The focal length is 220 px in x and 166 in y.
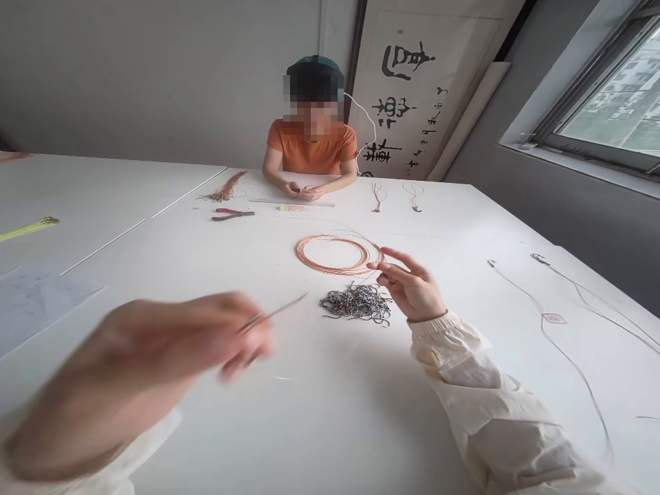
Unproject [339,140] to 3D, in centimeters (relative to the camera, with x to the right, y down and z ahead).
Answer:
(4.0, -59.6, 90.8)

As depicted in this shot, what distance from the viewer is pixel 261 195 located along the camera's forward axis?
2.610ft

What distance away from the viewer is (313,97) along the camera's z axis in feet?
2.327

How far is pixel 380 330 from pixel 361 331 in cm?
3.4

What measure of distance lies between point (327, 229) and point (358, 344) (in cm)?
40.3

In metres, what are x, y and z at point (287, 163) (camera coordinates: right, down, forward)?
(-0.201, -0.521, 1.011)

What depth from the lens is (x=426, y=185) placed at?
1027mm

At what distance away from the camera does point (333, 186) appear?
85.3 cm

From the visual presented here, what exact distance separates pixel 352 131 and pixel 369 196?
359mm

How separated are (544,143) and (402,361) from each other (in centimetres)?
155.9

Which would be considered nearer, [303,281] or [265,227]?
[303,281]

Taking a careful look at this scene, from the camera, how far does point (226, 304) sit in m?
0.121

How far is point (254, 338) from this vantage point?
0.312 ft

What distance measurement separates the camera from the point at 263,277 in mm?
487

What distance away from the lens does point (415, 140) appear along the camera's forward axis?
1.632 meters

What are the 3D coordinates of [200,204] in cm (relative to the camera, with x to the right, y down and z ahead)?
(-43.2, -19.0, 70.9)

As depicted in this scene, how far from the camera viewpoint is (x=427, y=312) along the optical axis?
286 millimetres

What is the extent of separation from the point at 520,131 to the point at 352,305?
1.490m

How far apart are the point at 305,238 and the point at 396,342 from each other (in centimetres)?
36.7
